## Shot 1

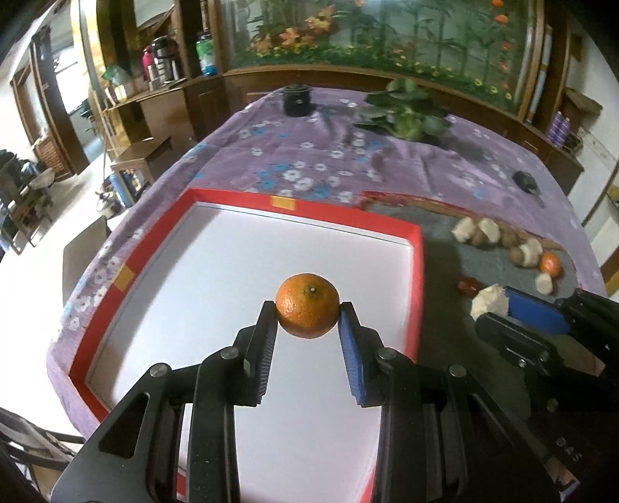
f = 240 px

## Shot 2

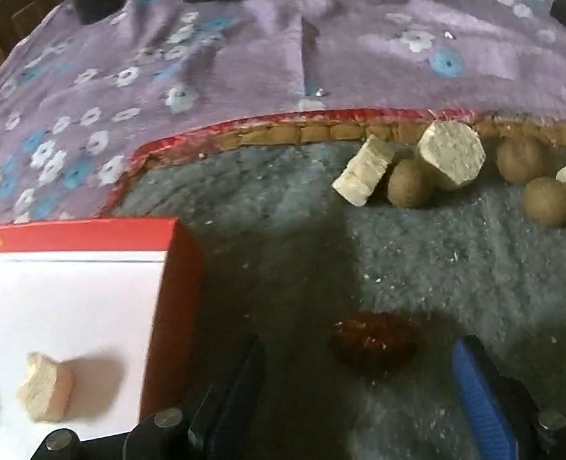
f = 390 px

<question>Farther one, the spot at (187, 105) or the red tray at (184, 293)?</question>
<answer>spot at (187, 105)</answer>
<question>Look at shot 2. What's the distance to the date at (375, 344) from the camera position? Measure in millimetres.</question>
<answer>125</answer>
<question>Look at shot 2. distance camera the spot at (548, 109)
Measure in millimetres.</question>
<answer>185</answer>
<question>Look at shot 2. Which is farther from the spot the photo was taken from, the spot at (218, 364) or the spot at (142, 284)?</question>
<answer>spot at (142, 284)</answer>
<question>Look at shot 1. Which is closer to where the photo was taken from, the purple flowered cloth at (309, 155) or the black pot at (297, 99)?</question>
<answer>purple flowered cloth</answer>
